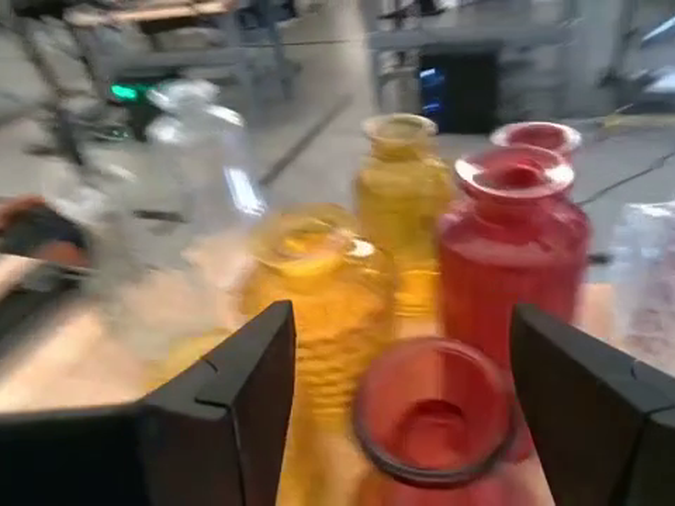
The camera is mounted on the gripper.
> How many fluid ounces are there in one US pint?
There are 16 US fluid ounces in one US pint.
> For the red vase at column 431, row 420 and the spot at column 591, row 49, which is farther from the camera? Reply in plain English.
That's the spot at column 591, row 49.
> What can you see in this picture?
There are red, yellow and clear glass vessels on a light wood-coloured surface, dark gripper fingers in front, and a blurry room with metal frames behind.
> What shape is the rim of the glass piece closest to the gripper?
Its rim is round, like a ring.
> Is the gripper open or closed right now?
The gripper is open, with a wide gap between its two fingers.
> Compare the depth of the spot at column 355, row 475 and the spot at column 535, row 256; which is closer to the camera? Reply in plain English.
The spot at column 535, row 256, it seems.
